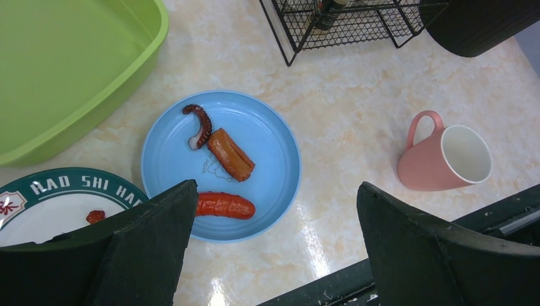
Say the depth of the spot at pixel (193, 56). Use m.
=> 0.41 meters
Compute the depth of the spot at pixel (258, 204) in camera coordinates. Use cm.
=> 36 centimeters
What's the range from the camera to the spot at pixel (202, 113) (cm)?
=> 36 centimeters
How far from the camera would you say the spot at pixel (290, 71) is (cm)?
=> 45 centimeters
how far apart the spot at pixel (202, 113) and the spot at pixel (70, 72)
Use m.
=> 0.18 meters
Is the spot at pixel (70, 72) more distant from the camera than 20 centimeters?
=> Yes
